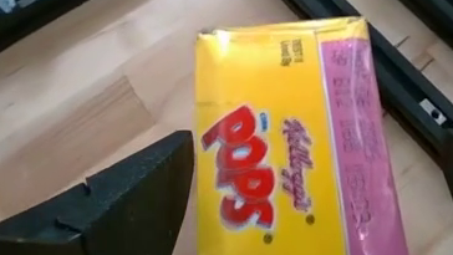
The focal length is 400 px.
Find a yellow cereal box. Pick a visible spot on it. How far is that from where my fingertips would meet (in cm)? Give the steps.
Where the fingertips would meet: pixel (322, 145), depth ≈ 10.9 cm
Yellow cereal box: pixel (303, 230), depth ≈ 7.9 cm
Ahead = object depth - fingertip depth = 7.9 - 10.9 = -3.0 cm
Right of the fingertips ≈ -0.7 cm
Down from the fingertips ≈ 1.2 cm
Straight-line distance = √(ahead² + right² + down²) = √((-3.0)² + (-0.7)² + 1.2²) = 3.3 cm
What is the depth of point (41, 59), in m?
0.23
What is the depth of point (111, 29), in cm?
24.1
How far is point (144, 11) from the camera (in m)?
0.24
